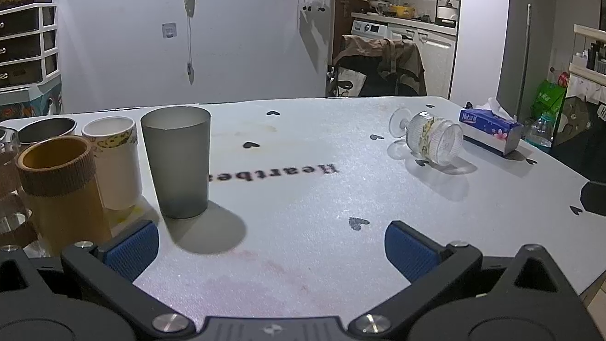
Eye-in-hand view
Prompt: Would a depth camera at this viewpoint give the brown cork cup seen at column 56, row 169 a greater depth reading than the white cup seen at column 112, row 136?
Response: no

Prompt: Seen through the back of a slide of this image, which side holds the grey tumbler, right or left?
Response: right

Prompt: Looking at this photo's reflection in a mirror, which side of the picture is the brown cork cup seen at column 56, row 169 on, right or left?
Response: right

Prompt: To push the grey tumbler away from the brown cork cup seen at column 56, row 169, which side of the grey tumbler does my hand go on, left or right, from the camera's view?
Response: left

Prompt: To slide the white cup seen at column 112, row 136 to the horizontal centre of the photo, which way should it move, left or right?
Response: right

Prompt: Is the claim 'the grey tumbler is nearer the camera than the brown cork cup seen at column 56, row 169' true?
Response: no

